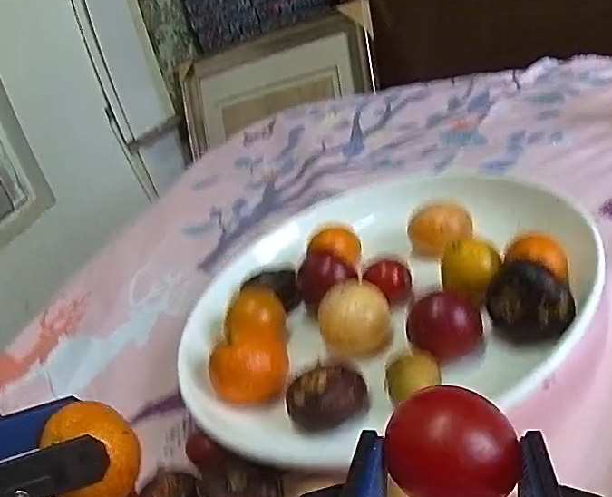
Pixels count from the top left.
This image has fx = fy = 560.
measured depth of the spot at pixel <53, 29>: 1.39 metres
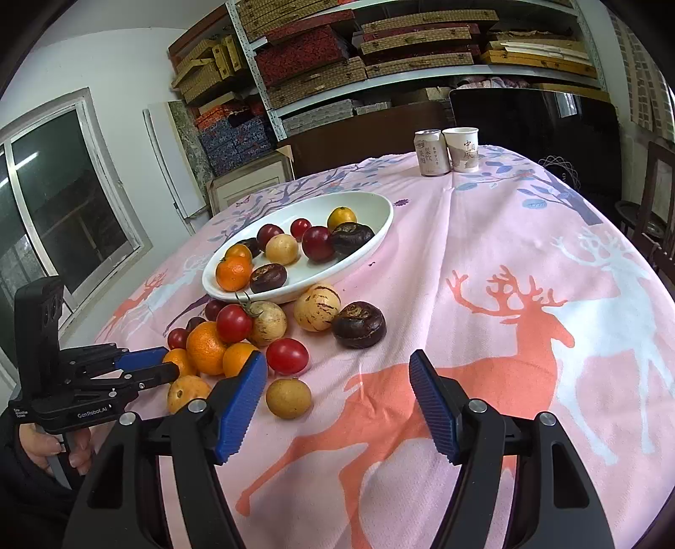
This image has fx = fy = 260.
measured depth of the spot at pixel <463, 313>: 0.18 metres
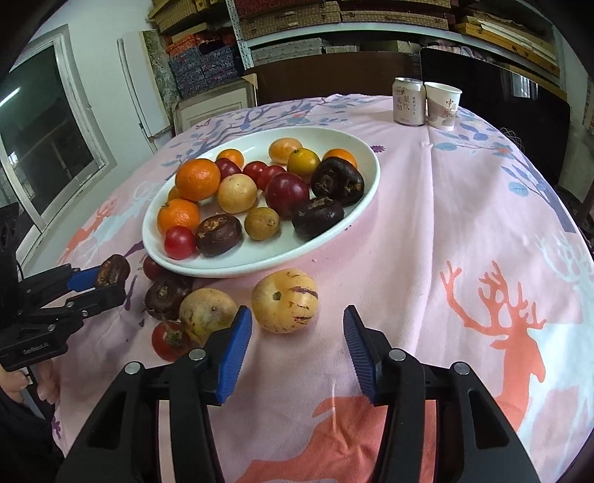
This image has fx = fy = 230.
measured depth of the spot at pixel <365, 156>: 0.21 metres
